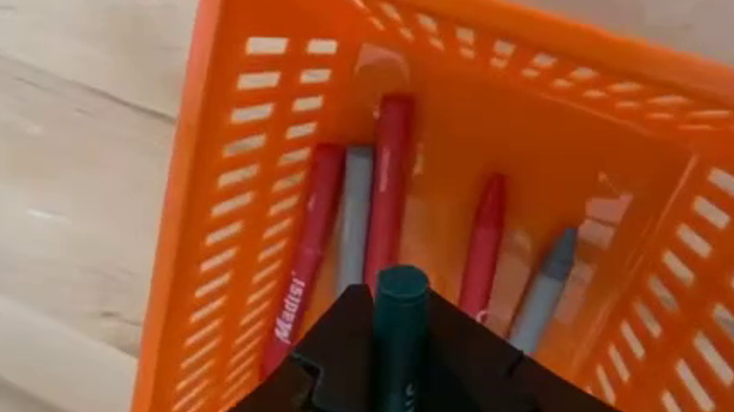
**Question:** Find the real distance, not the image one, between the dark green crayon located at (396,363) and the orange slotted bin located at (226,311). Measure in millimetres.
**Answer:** 66 millimeters

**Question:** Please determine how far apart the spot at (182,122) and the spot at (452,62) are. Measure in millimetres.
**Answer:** 69 millimeters

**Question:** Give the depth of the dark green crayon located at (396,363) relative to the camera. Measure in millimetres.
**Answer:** 88 millimeters

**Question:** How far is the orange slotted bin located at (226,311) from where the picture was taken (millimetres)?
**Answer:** 140 millimeters

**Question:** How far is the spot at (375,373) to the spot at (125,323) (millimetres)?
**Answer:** 138 millimeters

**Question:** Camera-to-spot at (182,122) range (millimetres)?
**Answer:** 100 millimeters

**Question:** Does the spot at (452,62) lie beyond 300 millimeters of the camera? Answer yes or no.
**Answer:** No

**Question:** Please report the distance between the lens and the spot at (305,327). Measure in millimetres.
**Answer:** 172 millimeters

